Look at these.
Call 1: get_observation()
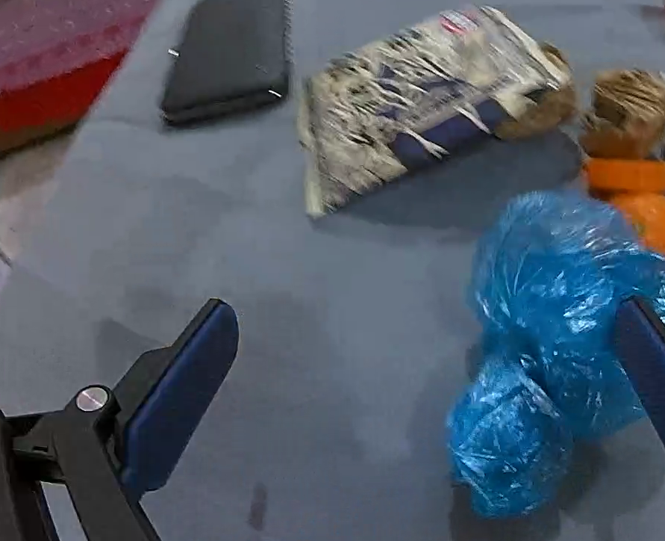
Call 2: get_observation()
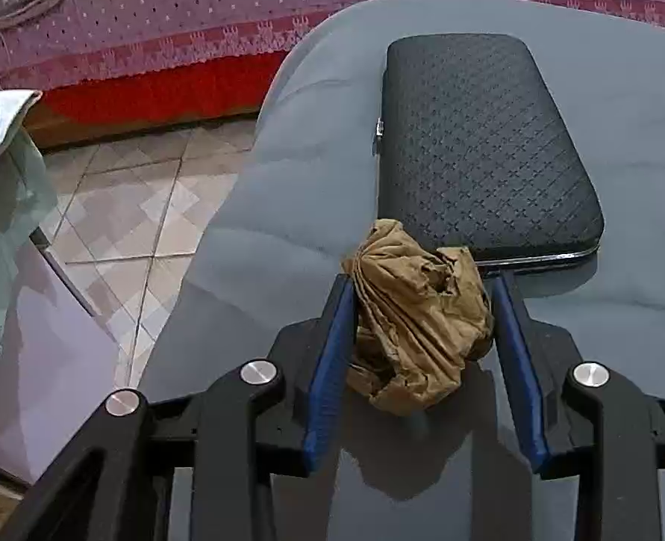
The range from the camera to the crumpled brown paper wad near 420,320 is 4.2 inches.
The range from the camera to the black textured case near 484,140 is 6.9 inches.
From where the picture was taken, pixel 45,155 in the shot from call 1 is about 44.1 inches away.
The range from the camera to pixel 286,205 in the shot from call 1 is 8.0 inches.
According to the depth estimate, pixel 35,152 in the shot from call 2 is 18.6 inches from the camera.
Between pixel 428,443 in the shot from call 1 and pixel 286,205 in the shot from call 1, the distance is 4.6 inches.
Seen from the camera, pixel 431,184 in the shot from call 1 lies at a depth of 7.9 inches.
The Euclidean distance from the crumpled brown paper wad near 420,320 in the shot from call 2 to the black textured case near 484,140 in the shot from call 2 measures 4.1 inches.
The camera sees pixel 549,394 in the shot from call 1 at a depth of 4.3 inches.
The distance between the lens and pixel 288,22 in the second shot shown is 33.5 inches.
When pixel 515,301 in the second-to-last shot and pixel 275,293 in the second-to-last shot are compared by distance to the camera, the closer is pixel 515,301 in the second-to-last shot.
